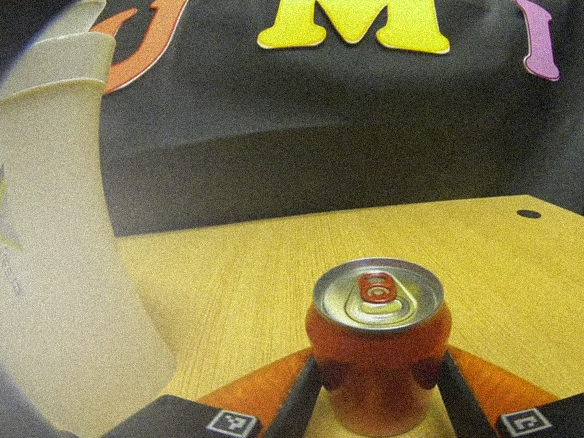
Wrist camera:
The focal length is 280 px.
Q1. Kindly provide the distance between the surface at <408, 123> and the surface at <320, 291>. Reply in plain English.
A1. Just about 16in.

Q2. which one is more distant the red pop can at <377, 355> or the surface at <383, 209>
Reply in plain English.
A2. Probably the surface at <383, 209>.

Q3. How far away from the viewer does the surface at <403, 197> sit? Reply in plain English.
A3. Approximately 19in.

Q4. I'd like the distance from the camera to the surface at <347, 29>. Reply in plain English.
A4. That's 14in.

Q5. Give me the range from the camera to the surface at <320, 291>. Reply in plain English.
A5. 4in.

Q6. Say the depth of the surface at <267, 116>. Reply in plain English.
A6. Somewhere near 16in.

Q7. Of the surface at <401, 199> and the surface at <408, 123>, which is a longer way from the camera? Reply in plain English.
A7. Probably the surface at <401, 199>.

